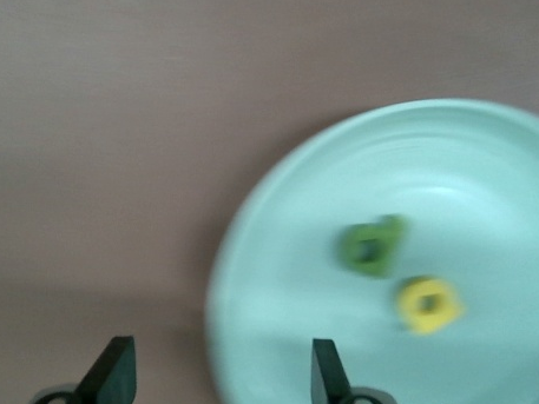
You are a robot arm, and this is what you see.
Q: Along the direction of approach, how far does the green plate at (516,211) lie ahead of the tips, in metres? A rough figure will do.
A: 0.06 m.
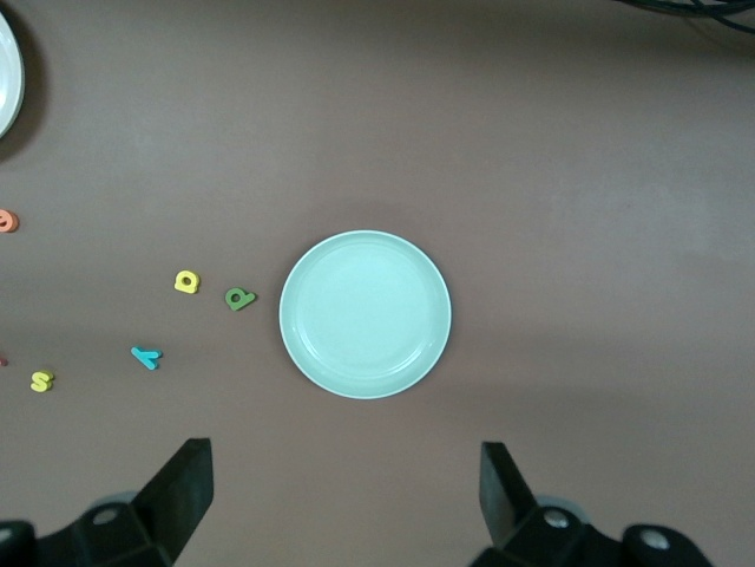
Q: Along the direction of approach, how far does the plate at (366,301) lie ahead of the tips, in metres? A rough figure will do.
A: 0.39 m.
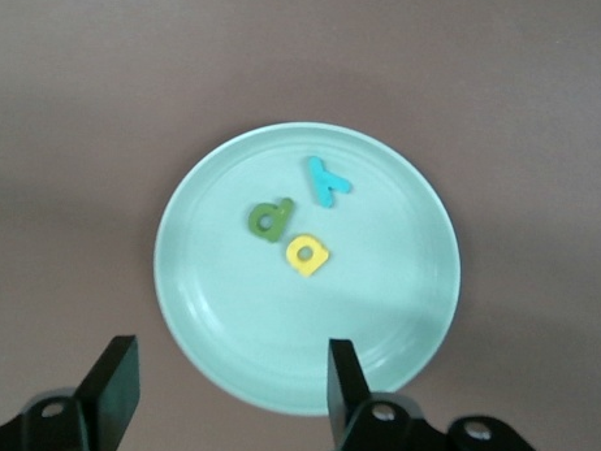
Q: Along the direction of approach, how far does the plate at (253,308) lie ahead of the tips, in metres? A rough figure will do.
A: 0.19 m.
